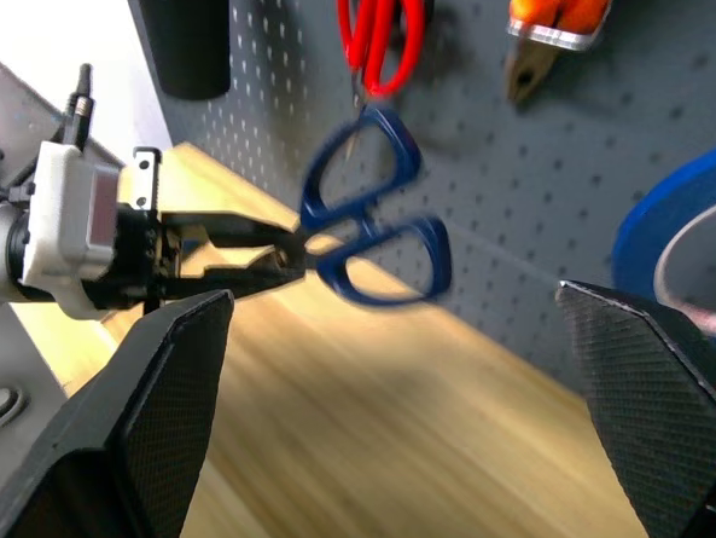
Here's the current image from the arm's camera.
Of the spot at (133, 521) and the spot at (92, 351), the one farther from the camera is the spot at (92, 351).
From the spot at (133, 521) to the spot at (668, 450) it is three inches.
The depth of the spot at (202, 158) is twenty-five inches.
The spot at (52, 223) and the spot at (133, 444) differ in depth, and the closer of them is the spot at (133, 444).
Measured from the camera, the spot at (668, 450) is three inches away.
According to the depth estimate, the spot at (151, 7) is fourteen inches from the camera.
